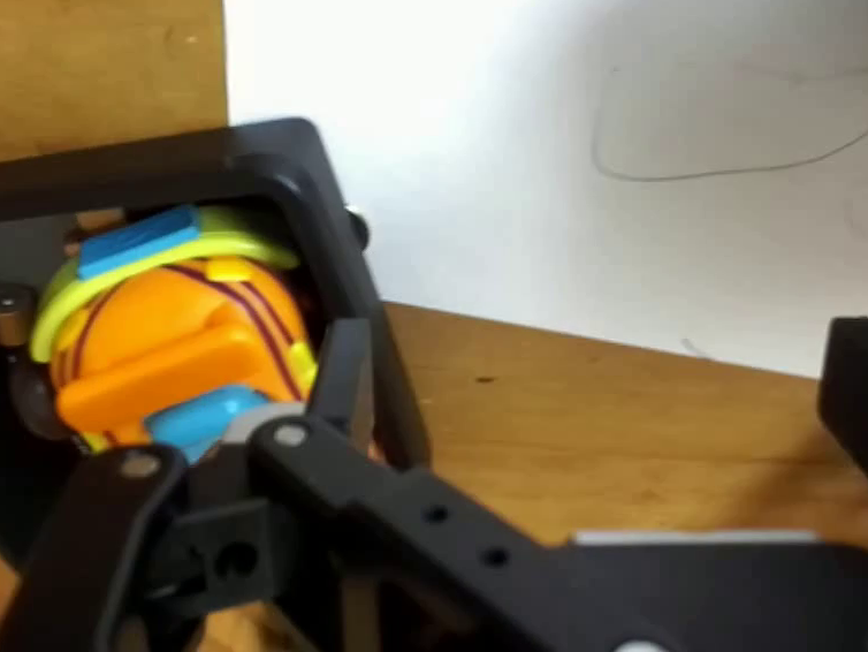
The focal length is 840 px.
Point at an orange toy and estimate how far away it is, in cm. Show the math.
Pixel: (190, 331)
Edges: (52, 380), (299, 315)
Apparent span = √((299 − 52)² + (380 − 315)²) = 255 px
True span ≈ 6.2 cm
Depth = focal length × true span ÷ apparent span = 840 × 6.2 ÷ 255 = 20.4 cm
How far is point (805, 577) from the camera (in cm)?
9.1
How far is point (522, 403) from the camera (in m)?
0.30
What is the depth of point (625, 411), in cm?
29.5
